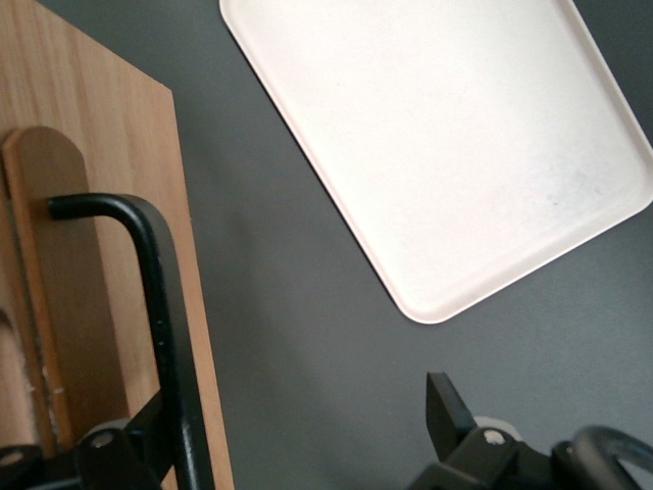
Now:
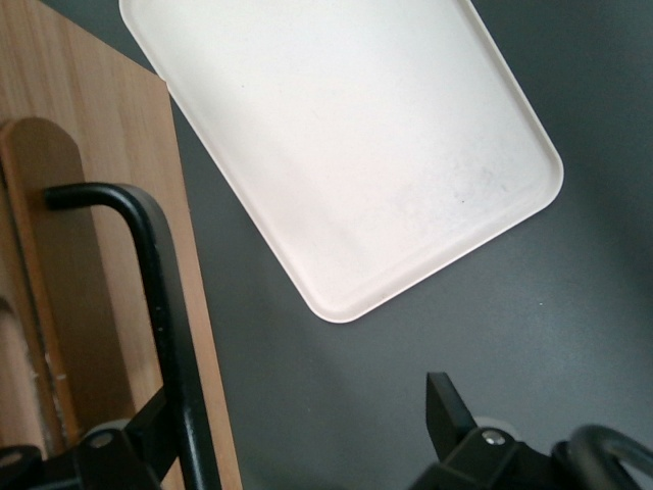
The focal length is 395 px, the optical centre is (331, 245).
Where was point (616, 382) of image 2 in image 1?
out of view
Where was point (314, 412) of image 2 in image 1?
[395, 416]
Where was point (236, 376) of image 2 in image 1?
[315, 378]
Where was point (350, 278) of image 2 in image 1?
[439, 279]
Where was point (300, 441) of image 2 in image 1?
[378, 446]
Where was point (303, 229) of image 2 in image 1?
[394, 228]
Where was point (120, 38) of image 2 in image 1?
[215, 33]
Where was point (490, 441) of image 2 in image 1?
on the gripper
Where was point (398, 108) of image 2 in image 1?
[495, 110]
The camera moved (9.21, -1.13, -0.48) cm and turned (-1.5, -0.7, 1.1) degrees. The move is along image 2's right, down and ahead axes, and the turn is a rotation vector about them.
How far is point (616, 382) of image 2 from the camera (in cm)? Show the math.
In image 1: out of view, so can't triangulate
Depth ~ 38.9 cm
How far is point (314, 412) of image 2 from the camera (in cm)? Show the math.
In image 1: (395, 416)
Lens distortion: small
With the camera's turn undone = (395, 416) rotated by (1.5, 0.7, -1.1) degrees = (402, 403)
Shift in x = 402 - 314 = 88 px
Pixels from centre = 402 - 331 = 71 px
Depth = (focal length * move right - pixels from centre * move ahead) / shift = (395 * 9.21 - 71 * (-0.48)) / 88 = (3637.95 - (-34.08)) / 88 = 3672.03 / 88 = 41.7 cm
